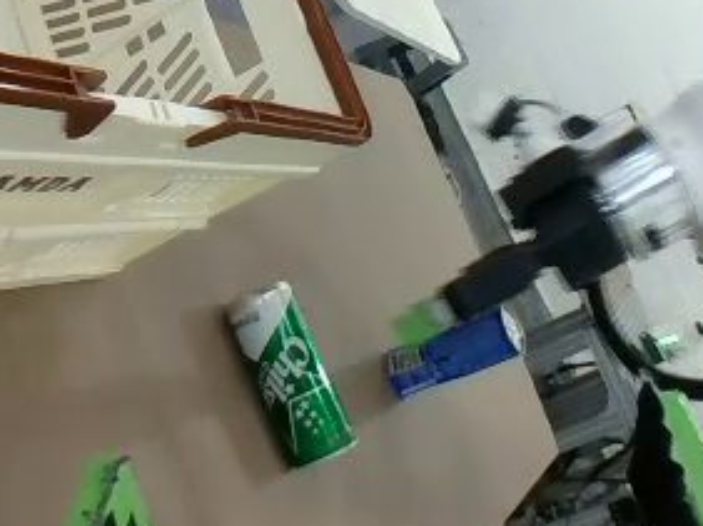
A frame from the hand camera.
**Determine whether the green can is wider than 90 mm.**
No

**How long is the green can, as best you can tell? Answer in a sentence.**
That's around 132 mm.

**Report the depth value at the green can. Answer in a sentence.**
I'd say 643 mm.

